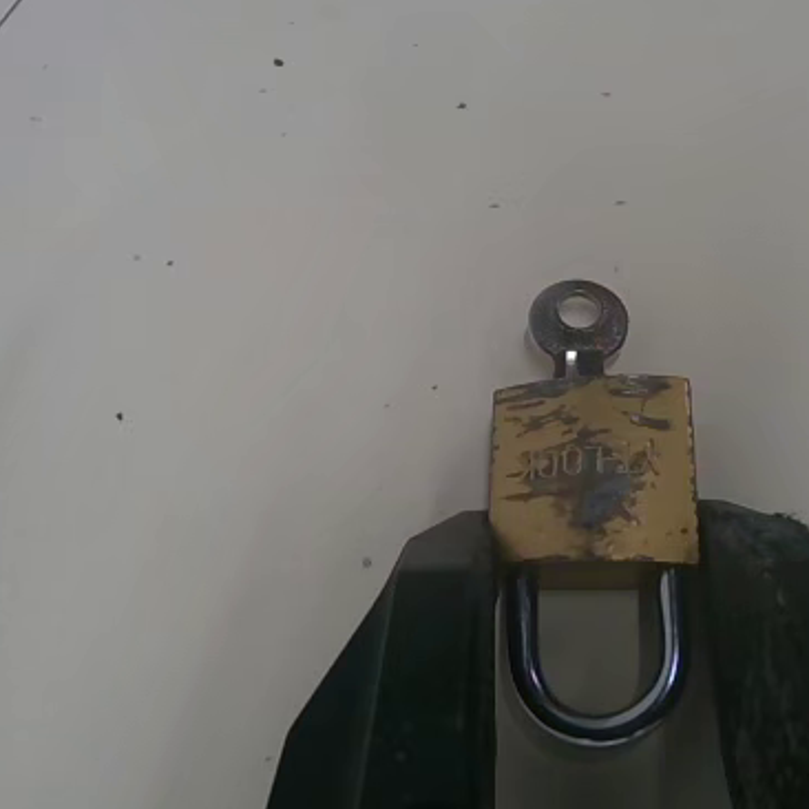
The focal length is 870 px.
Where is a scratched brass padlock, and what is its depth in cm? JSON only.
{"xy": [591, 449], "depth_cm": 9.6}
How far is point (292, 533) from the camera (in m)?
0.111
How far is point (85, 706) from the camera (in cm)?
10.5
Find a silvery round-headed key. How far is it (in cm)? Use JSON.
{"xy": [580, 350], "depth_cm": 10.5}
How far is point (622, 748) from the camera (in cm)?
9.3
